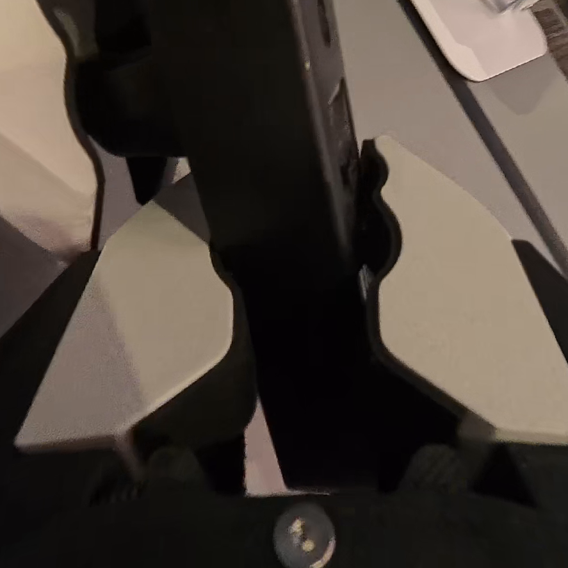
In terms of distance to the camera, which is greater: point (529,105) or point (79,368)?
Point (529,105) is the farther one.
camera to point (6,464) distance pls
Close to 68 millimeters.
Is the camera closer to point (336,285) than to point (551,5)?
Yes
depth of point (284,116)
Somewhere near 77 millimeters.
need distance point (79,368) to point (63,2)
102 millimeters
distance from camera to point (63,2)?
It's 125 millimeters away.
